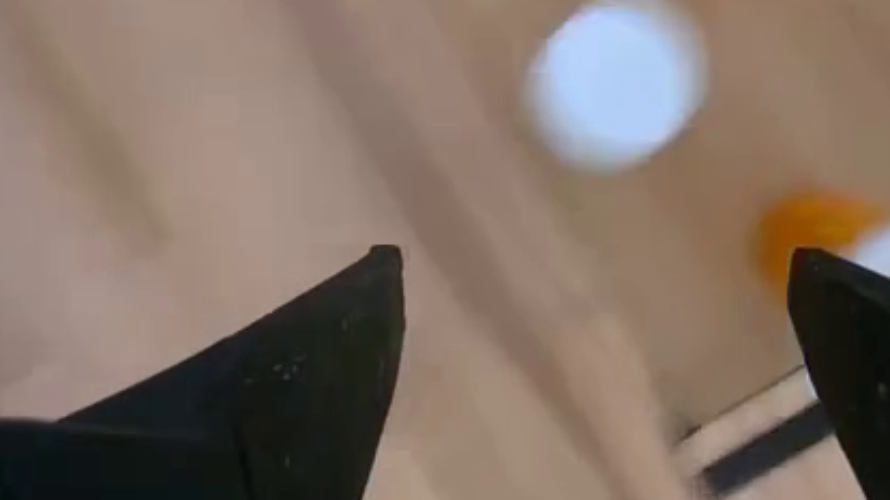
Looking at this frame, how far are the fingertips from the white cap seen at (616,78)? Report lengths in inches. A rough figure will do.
2 in

